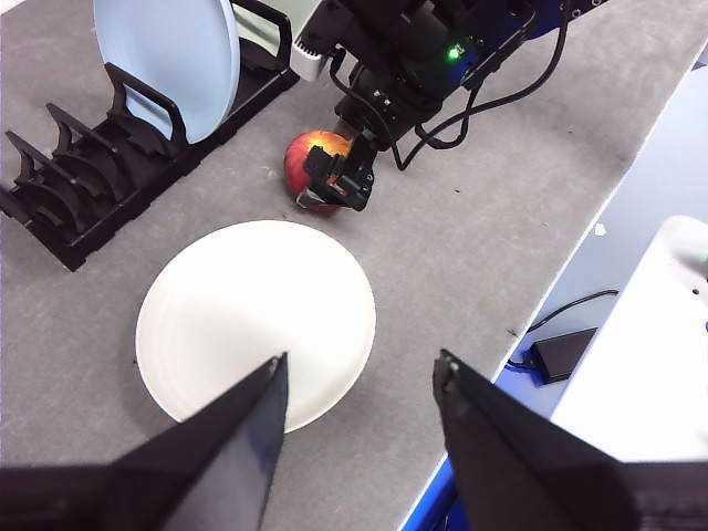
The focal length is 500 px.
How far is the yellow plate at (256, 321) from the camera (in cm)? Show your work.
True span ≈ 20.4 cm
Edges: (139, 311), (375, 335)
Span in the image = √((375 − 139)² + (335 − 311)²) = 237 px
Distance from the camera = focal length × true span / span in the image = 500 × 20.4 / 237 = 43.0 cm
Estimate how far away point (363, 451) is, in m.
0.401
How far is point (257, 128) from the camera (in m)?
0.574
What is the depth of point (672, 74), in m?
0.617
